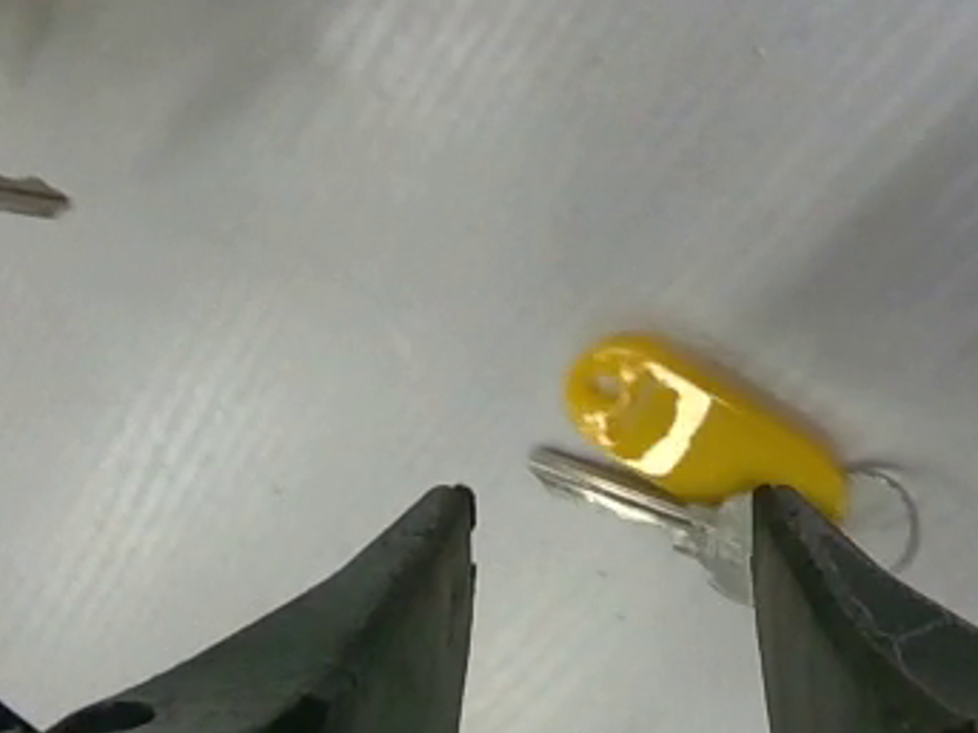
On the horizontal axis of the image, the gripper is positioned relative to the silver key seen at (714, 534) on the left.
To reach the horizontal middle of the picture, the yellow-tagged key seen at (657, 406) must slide left.
